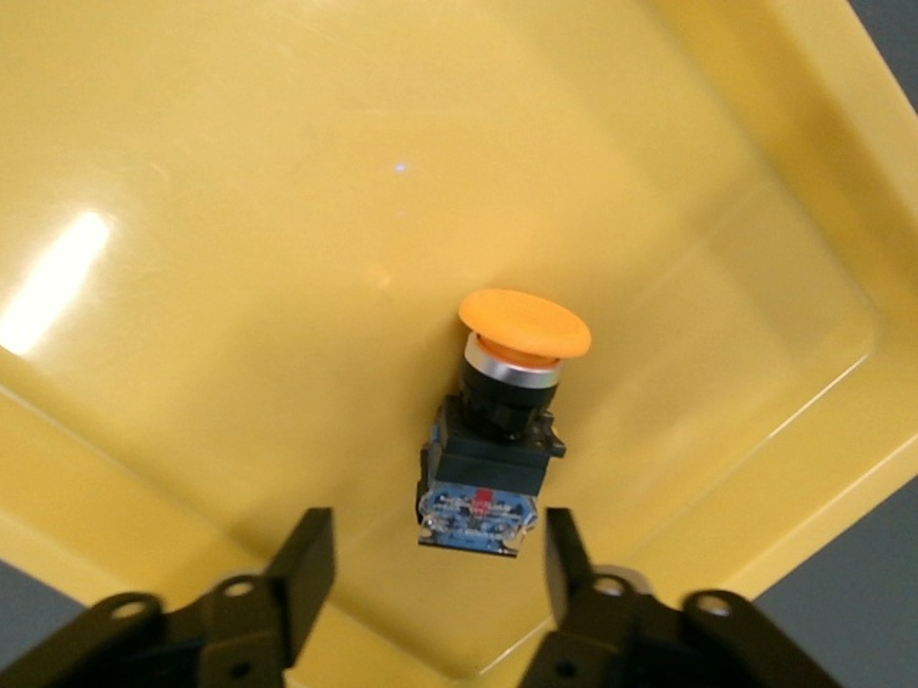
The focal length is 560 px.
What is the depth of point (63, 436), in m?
0.177
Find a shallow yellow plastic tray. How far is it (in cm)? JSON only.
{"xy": [304, 175], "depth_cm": 15.9}
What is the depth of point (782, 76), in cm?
15.0
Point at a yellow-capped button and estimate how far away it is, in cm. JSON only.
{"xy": [524, 328], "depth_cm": 14.7}
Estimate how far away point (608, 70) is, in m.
0.157
